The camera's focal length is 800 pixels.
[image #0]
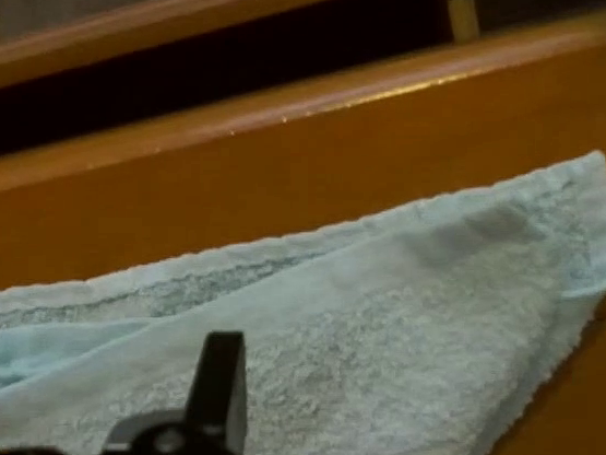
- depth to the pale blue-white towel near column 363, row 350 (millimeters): 244
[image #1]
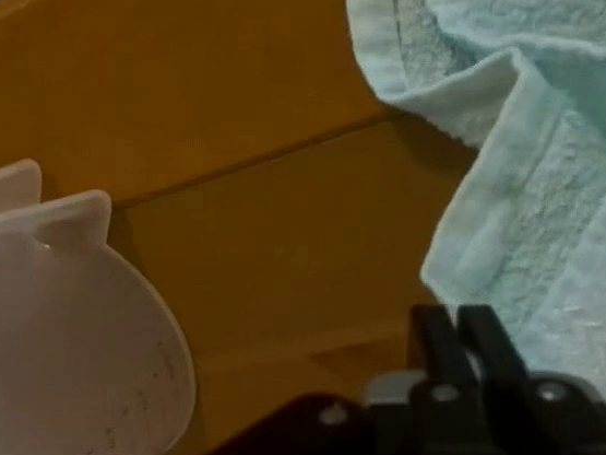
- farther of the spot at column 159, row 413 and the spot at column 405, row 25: spot at column 159, row 413
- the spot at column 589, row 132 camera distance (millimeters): 219
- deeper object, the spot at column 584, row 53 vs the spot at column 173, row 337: spot at column 173, row 337
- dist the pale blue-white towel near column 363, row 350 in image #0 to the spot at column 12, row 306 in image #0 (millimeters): 109
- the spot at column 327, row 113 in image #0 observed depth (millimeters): 231
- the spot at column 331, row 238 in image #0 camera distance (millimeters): 239
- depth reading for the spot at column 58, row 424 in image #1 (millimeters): 285
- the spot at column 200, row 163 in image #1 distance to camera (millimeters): 298
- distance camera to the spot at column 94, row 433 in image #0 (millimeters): 247
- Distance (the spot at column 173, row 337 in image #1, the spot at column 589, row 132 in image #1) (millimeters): 189
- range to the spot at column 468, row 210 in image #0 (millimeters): 230
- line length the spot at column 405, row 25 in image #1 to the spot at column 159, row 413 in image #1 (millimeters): 183
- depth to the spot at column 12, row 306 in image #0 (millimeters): 248
